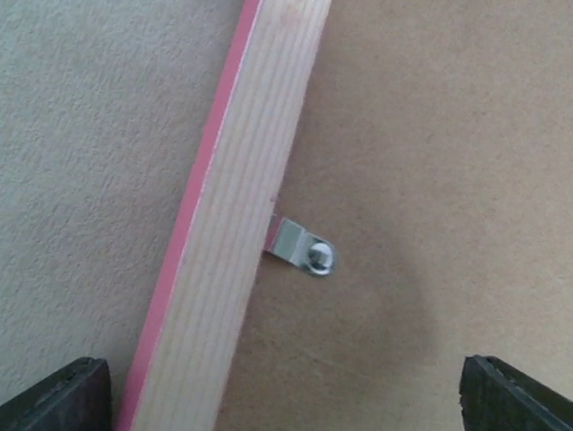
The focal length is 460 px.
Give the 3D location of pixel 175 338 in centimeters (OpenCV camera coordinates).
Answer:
(-2.0, 2.2, 8.3)

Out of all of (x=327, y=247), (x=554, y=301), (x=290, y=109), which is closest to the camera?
(x=290, y=109)

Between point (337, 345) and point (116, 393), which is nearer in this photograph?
point (116, 393)

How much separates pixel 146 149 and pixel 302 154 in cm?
3.8

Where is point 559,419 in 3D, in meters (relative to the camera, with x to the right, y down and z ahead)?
(0.039, 0.029, 0.065)

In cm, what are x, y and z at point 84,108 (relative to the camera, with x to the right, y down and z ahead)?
(-4.4, -2.3, 10.0)

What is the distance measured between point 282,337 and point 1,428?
0.063m

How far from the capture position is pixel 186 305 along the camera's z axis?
85mm

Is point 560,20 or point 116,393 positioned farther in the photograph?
point 560,20

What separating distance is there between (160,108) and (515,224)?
106mm

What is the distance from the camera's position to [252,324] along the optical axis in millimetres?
111

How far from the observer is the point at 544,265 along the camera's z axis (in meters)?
0.139

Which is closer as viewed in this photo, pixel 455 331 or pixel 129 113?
pixel 129 113

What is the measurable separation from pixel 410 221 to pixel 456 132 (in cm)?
2.9

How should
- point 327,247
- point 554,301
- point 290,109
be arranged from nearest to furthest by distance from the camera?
point 290,109 < point 327,247 < point 554,301

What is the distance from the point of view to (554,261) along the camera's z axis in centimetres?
14.0

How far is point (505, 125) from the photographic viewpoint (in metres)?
0.137

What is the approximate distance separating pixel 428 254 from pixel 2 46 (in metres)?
0.114

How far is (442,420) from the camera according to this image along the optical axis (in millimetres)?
128

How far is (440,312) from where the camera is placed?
0.130m

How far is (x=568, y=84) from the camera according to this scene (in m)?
0.145

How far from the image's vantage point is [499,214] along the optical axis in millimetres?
136
